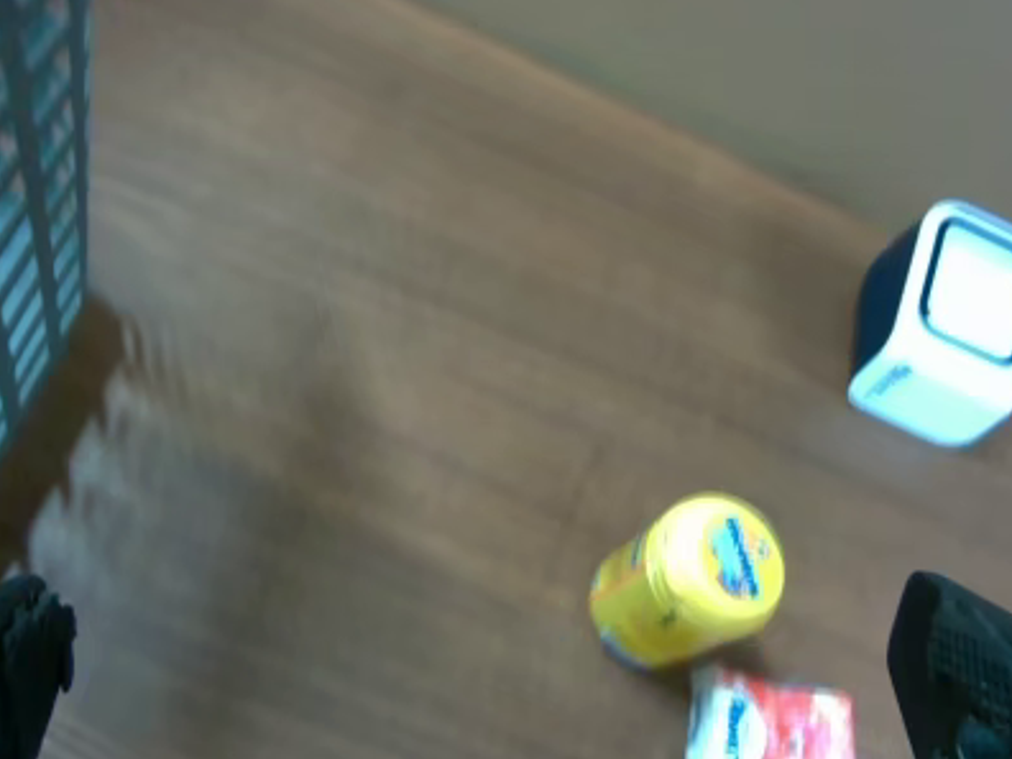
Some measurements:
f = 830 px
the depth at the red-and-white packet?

around 36.6 cm

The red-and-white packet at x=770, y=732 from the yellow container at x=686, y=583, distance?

around 9.8 cm

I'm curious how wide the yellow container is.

around 5.6 cm

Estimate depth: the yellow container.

around 33.0 cm

